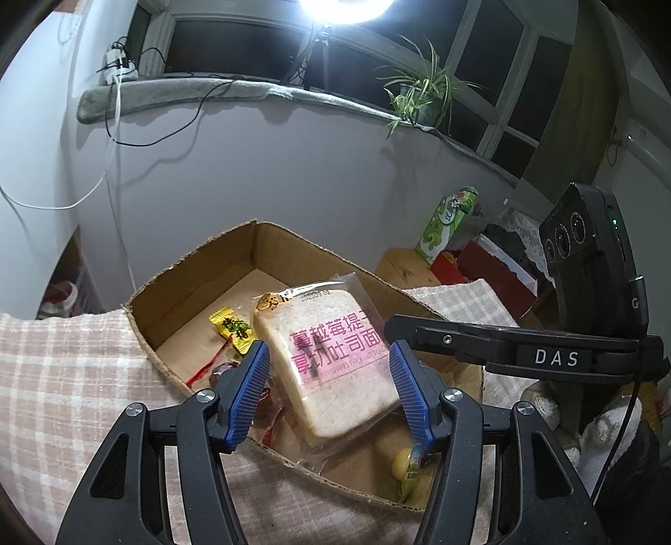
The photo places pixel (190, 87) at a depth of 0.342m.
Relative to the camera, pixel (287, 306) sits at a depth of 0.176m.
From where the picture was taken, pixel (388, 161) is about 0.651m away.
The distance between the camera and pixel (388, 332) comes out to 0.145m.
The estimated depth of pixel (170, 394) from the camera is 0.161m.
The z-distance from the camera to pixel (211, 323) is 0.217m.
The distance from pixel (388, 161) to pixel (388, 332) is 0.631m.
